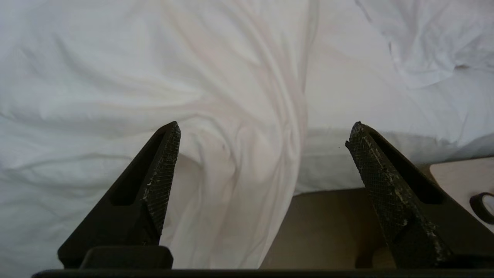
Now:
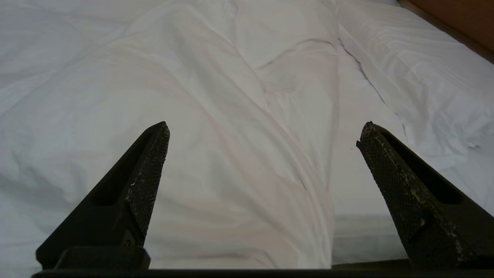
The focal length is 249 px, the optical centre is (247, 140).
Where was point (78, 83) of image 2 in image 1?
out of view
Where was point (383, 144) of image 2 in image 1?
on the gripper
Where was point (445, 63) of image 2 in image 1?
out of view
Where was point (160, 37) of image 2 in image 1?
out of view
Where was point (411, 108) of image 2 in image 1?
[399, 23]
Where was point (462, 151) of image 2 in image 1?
[449, 66]
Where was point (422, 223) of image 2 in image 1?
on the gripper
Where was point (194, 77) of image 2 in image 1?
out of view
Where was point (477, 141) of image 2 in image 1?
[465, 59]
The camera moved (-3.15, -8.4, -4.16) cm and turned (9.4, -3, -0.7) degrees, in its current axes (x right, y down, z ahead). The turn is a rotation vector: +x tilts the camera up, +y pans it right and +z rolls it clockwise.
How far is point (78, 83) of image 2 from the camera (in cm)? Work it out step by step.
Match in image 1: out of view, so can't triangulate
Estimated depth ≈ 32.7 cm
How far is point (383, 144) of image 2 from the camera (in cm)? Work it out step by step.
Match in image 1: it moves with the camera, so can't triangulate
Estimated depth ≈ 10.7 cm
